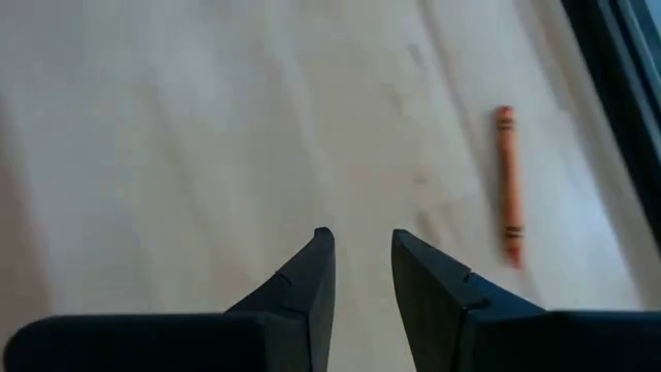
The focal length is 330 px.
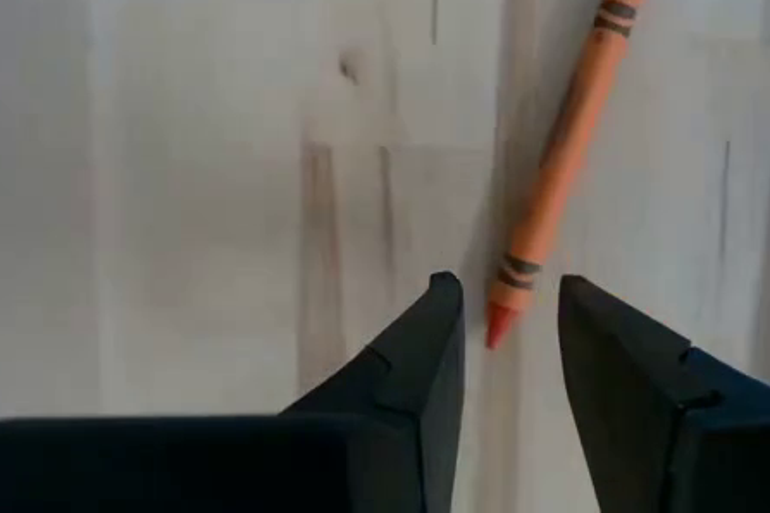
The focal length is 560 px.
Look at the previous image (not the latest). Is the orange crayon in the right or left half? right
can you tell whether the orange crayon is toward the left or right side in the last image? right
